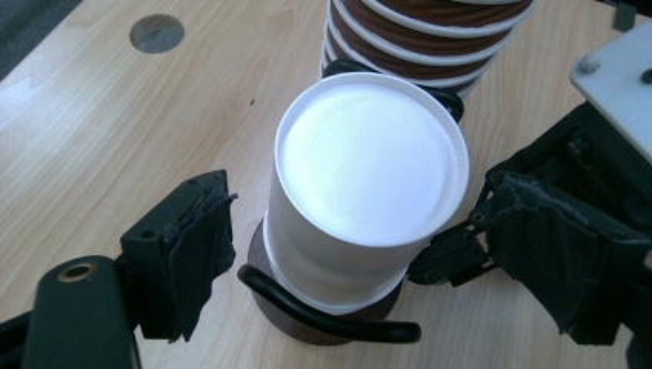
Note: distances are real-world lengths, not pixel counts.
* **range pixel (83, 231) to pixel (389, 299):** 221mm.
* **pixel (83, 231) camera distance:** 237mm.
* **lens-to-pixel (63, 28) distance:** 306mm.
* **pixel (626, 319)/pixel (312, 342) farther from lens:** Pixel (312, 342).
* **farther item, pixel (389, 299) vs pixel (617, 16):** Pixel (617, 16).
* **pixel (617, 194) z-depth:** 143mm.
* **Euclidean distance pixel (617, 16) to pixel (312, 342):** 468mm.
